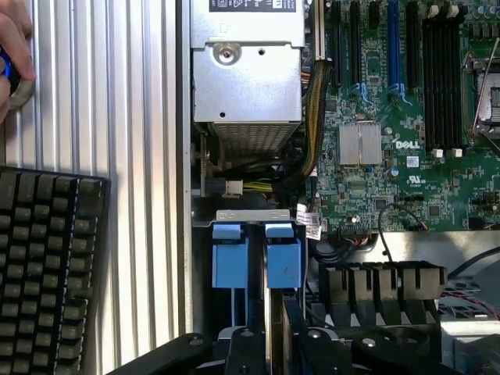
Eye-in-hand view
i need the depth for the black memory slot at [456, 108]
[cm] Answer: 32.0 centimeters
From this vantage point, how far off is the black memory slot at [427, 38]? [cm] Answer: 32.2 centimeters
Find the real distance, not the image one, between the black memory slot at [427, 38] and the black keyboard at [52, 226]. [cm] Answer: 43.0 centimeters
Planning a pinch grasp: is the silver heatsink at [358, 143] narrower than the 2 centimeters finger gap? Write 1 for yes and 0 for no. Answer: 0
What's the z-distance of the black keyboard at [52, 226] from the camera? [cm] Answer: 30.0 centimeters
